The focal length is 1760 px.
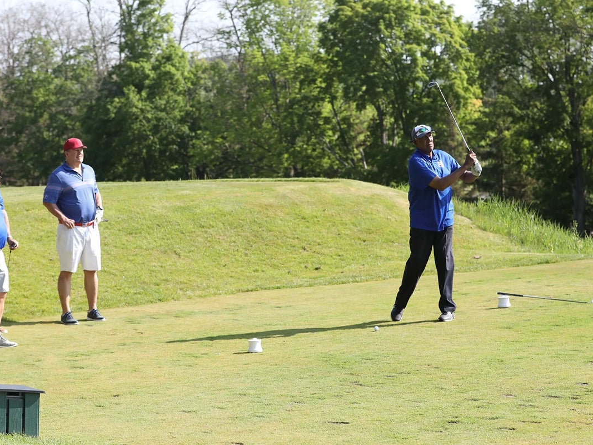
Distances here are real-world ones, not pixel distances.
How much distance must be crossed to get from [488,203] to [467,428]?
39.6m

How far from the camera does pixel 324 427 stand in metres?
10.2

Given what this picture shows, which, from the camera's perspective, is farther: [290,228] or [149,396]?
[290,228]

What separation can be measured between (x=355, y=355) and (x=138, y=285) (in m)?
15.7

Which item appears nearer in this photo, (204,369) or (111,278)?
(204,369)

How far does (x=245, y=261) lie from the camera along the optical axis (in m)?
36.3

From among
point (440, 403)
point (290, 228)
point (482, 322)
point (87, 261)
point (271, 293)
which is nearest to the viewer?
point (440, 403)

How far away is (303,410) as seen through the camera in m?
11.2

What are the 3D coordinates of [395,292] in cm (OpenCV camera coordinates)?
(141, 99, 2505)

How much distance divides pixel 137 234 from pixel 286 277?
14.8 ft

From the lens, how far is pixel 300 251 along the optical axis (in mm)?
38189

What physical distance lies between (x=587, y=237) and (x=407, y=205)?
7118mm

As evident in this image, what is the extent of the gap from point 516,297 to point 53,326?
221 inches

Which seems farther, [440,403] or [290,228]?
[290,228]

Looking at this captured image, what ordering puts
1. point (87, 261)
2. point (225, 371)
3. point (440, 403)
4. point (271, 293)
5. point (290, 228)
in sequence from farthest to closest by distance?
1. point (290, 228)
2. point (271, 293)
3. point (87, 261)
4. point (225, 371)
5. point (440, 403)

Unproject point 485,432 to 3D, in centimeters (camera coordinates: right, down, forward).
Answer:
(101, 113, 947)

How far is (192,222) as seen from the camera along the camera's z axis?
131 feet

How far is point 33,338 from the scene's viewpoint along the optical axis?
19.4 meters

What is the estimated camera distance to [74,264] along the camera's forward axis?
851 inches

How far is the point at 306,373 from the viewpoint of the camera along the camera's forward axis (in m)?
13.7

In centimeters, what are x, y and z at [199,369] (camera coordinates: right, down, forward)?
(-80, 122, 1464)

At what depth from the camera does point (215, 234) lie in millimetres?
38960

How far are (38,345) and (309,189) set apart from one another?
29.4 m
